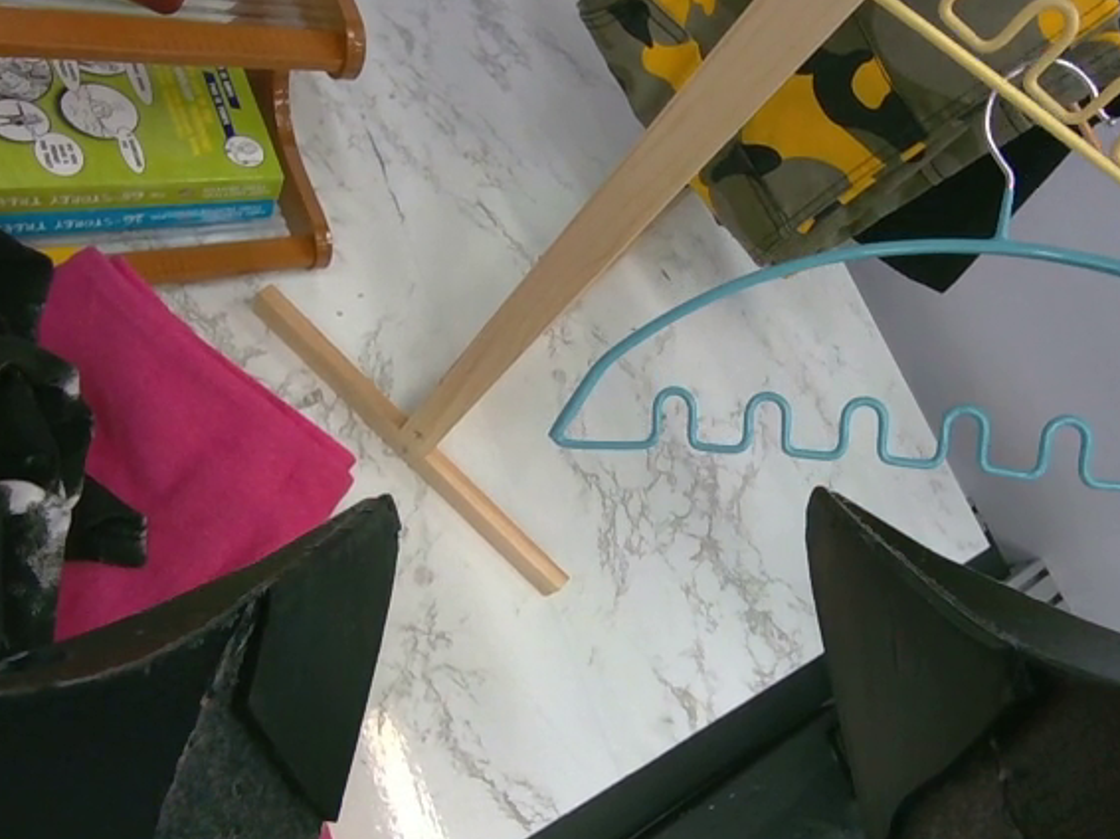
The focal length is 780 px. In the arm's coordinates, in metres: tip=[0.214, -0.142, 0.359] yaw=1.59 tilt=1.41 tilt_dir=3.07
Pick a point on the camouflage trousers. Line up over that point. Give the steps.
Camouflage trousers: at (875, 121)
Going straight down, the gripper lands at: (278, 722)
Error right in the picture ≈ 0.234 m
Error up in the picture ≈ 0.325 m
Picture right, in the arm's axes = (cos(yaw), sin(yaw)) = (cos(1.59), sin(1.59)) = (-0.019, 1.000)
Picture up, in the arm's axes = (-sin(yaw), cos(yaw)) = (-1.000, -0.019)
Move = error right * picture right + error up * picture up = 0.234 * (-0.019, 1.000) + 0.325 * (-1.000, -0.019) = (-0.329, 0.228) m
Target = tip + move = (0.214, -0.142) + (-0.329, 0.228) = (-0.115, 0.086) m
Distance to move = sqrt((-0.329)^2 + 0.228^2) = 0.400 m
Lined up to begin with (within 0.02 m)? 0.400 >= 0.02, so no
